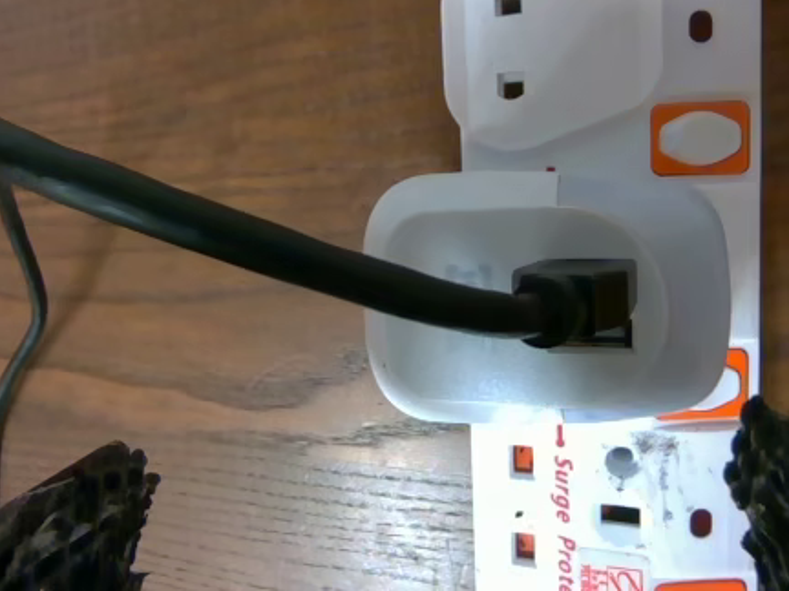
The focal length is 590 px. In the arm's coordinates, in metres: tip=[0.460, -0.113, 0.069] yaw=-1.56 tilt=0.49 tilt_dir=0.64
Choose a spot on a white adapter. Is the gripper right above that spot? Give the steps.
White adapter: at (457, 238)
Going straight down, the gripper lands at: (448, 433)
Gap right in the picture ≈ 0.002 m
Gap up in the picture ≈ 0.038 m
Picture right, in the arm's axes = (cos(yaw), sin(yaw)) = (cos(-1.56), sin(-1.56)) = (0.011, -1.000)
Picture up, in the arm's axes = (-sin(yaw), cos(yaw)) = (1.000, 0.011)
Move = gap right × picture right + gap up × picture up = 0.002 × (0.011, -1.000) + 0.038 × (1.000, 0.011) = (0.038, -0.002) m
New position = tip + move = (0.460, -0.113) + (0.038, -0.002) = (0.498, -0.115) m
Length of the move = √(0.038² + (-0.002)²) = 0.038 m
Lined up (within 0.02 m)? 0.038 ≥ 0.02, so no
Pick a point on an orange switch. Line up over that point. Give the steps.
Orange switch: at (698, 141)
Going straight down, the gripper lands at: (448, 433)
Gap right in the picture ≈ 0.048 m
Gap up in the picture ≈ 0.059 m
Picture right, in the arm's axes = (cos(yaw), sin(yaw)) = (cos(-1.56), sin(-1.56)) = (0.011, -1.000)
Picture up, in the arm's axes = (-sin(yaw), cos(yaw)) = (1.000, 0.011)
Move = gap right × picture right + gap up × picture up = 0.048 × (0.011, -1.000) + 0.059 × (1.000, 0.011) = (0.060, -0.047) m
New position = tip + move = (0.460, -0.113) + (0.060, -0.047) = (0.520, -0.160) m
Length of the move = √(0.060² + (-0.047)²) = 0.076 m
Lined up already (within 0.02 m)? 0.076 ≥ 0.02, so no
